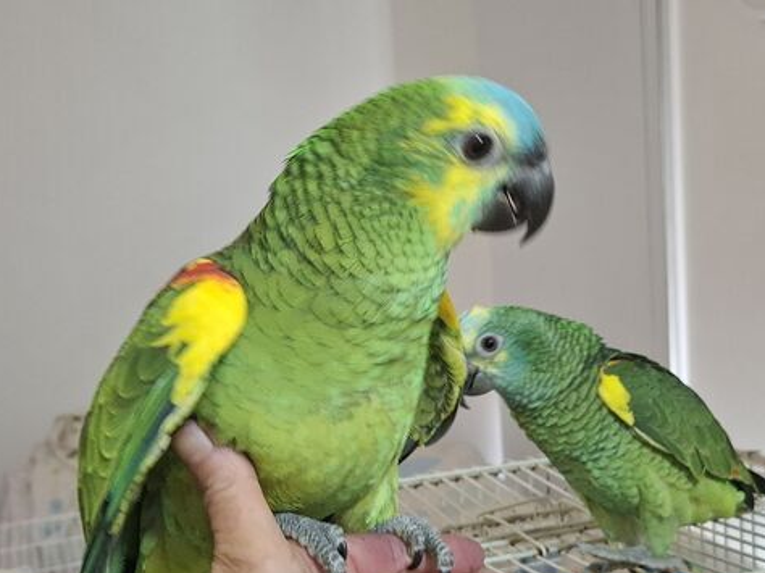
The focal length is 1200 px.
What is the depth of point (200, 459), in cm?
57.0
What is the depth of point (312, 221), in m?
0.591
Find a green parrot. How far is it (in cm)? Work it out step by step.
Pixel: (610, 430)
Endpoints: (472, 310), (720, 517)
Size in the image = √((720 − 472)² + (517 − 310)²) = 323 px
Actual size ≈ 22.2 cm
Distance from the camera = focal length × actual size ÷ size in the image = 1200 × 22.2 ÷ 323 = 82.5 cm
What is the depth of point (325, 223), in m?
0.589
